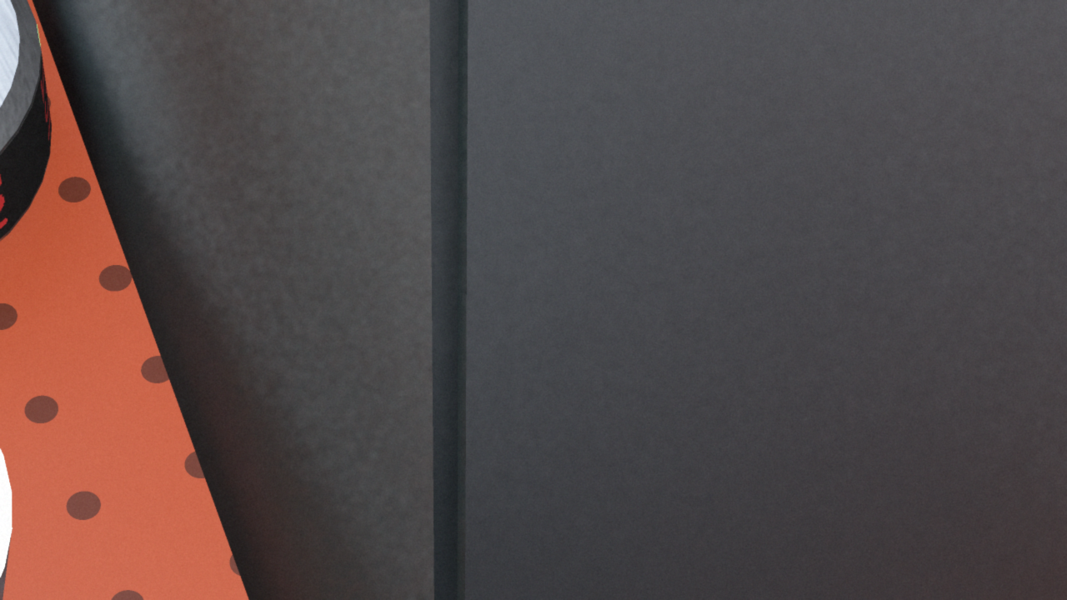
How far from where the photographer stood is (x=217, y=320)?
0.691 meters

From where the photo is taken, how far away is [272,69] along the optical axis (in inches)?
21.95

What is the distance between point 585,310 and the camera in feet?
1.618

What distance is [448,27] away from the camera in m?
0.443

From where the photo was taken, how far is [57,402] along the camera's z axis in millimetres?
786

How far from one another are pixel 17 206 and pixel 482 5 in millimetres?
382

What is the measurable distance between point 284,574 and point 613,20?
269 mm

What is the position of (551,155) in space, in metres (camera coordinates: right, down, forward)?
(0.002, -0.018, 0.464)

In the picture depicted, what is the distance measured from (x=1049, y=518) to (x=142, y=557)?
0.241 meters

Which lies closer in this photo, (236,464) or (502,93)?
(502,93)

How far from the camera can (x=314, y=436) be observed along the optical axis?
0.614 m

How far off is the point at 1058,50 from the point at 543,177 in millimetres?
69

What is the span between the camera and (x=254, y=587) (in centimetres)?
74.4

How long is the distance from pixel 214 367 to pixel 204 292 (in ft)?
0.069

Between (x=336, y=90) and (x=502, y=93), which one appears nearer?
(x=502, y=93)

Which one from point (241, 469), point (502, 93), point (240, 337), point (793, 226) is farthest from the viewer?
point (241, 469)

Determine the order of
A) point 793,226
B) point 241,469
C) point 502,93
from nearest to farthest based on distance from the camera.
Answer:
1. point 502,93
2. point 793,226
3. point 241,469

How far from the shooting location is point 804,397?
1.737 ft

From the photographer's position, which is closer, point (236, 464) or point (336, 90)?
point (336, 90)

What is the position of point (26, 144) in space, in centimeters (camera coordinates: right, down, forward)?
(-10.6, -3.2, 79.6)

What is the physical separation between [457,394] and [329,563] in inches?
5.42

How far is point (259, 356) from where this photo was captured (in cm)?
65.1

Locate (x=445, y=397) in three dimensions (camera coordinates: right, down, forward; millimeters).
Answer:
(-12, 13, 505)
